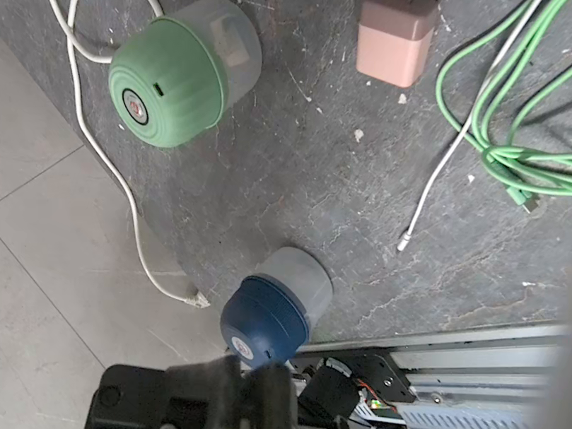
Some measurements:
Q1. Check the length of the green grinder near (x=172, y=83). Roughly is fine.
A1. approximately 128 mm

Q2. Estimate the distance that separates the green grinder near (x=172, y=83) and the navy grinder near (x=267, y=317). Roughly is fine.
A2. approximately 245 mm

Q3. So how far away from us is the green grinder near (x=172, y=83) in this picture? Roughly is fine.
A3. approximately 339 mm

